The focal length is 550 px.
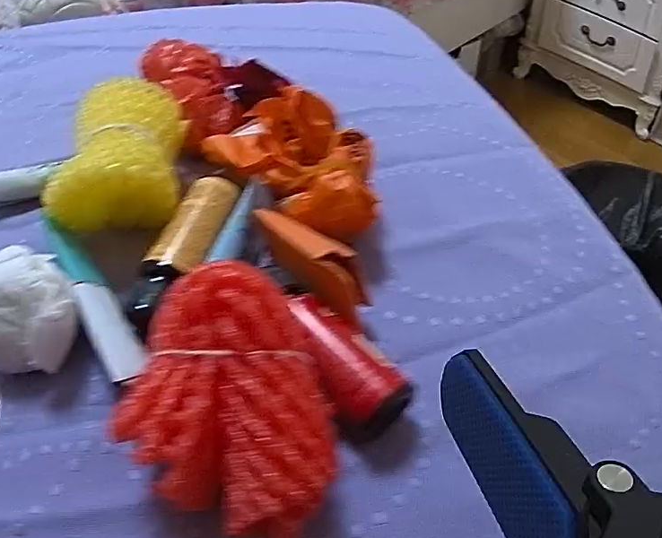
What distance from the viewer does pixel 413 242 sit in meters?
0.240

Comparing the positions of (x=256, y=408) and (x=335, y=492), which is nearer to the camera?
(x=256, y=408)

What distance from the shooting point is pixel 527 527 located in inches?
3.24

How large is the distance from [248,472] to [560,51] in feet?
6.102

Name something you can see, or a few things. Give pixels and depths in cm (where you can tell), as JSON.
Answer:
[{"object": "yellow foam net", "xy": [122, 163]}, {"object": "red foam net", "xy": [229, 414]}, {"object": "crumpled white paper ball", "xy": [23, 313], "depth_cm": 15.7}]

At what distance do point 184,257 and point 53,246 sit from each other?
5.4cm

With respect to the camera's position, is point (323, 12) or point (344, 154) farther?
point (323, 12)

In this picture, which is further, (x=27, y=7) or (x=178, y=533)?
(x=27, y=7)

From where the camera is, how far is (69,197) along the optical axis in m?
0.191

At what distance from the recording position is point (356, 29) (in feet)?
1.323

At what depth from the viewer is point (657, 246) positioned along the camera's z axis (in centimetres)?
42.3

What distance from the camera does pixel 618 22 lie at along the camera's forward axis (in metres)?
1.448

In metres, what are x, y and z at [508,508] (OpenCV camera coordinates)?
(0.034, 0.044, 0.091)

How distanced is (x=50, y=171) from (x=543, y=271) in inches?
9.06

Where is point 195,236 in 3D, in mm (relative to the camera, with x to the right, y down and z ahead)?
(-50, -12, 201)

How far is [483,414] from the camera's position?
10.2cm

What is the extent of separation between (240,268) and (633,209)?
425 millimetres

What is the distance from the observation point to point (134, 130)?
8.04 inches
